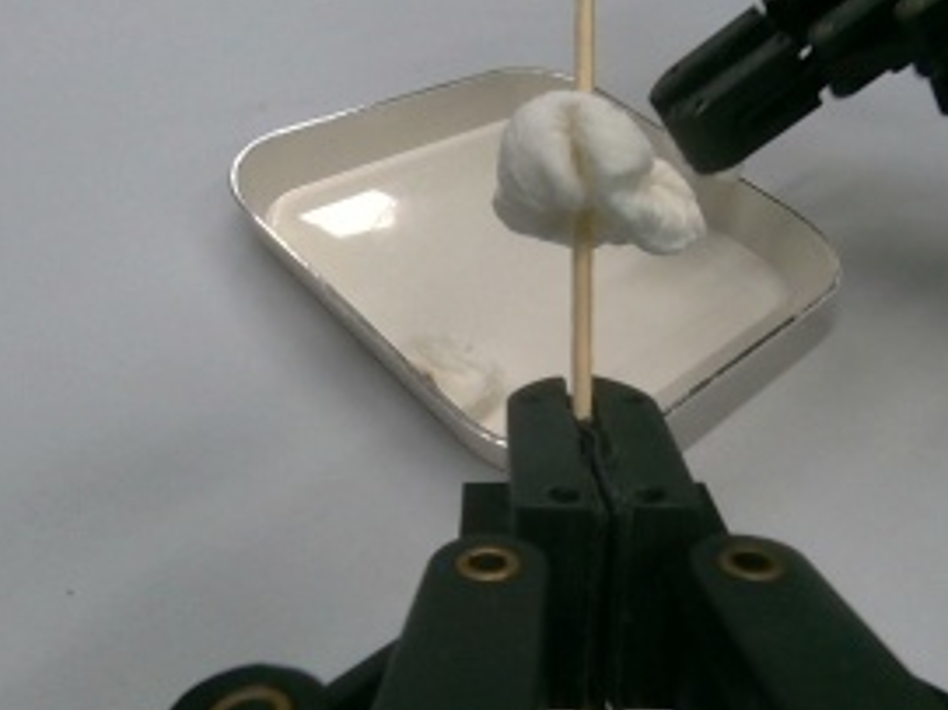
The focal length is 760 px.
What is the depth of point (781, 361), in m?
0.232
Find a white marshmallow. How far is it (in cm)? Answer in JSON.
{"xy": [575, 162], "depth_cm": 11.0}
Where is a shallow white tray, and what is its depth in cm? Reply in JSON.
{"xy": [365, 183], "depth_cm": 25.6}
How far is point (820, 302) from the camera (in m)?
0.223
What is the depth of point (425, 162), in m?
0.270
